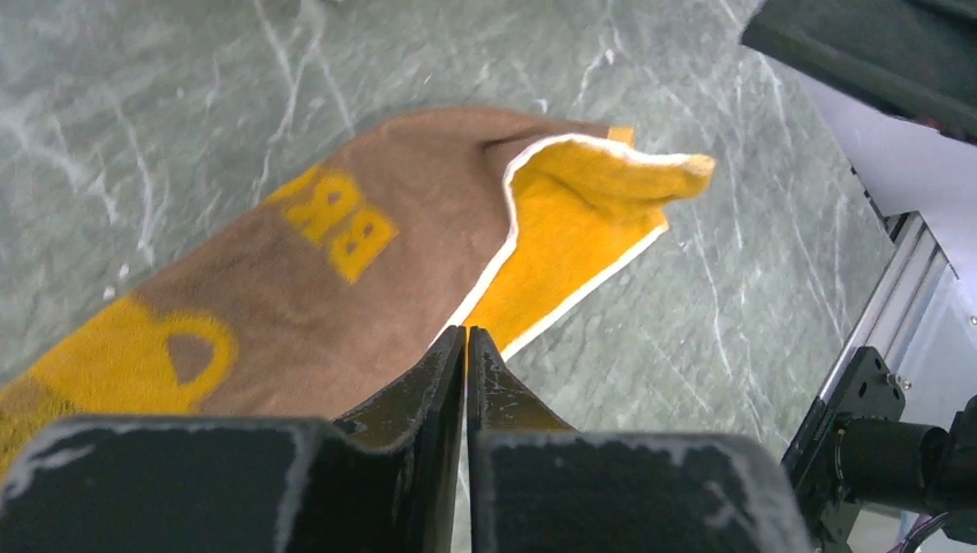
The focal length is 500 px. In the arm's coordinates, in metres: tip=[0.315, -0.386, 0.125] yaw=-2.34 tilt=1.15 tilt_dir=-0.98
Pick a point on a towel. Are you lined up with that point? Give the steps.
Towel: pixel (476, 210)
Going straight down, the gripper lands at: (378, 357)
Error right in the image: about 0.049 m
Error up in the image: about 0.083 m
Image right, in the arm's axes = (cos(yaw), sin(yaw)) = (cos(-2.34), sin(-2.34)) = (-0.696, -0.718)
Image up, in the arm's axes = (-sin(yaw), cos(yaw)) = (0.718, -0.696)
Move = error right * image right + error up * image up = 0.049 * (-0.696, -0.718) + 0.083 * (0.718, -0.696) = (0.025, -0.093) m
Target = tip + move = (0.315, -0.386) + (0.025, -0.093) = (0.340, -0.479) m
Distance to move = sqrt(0.025^2 + (-0.093)^2) = 0.096 m
Lined up (within 0.02 m)? 0.096 >= 0.02, so no
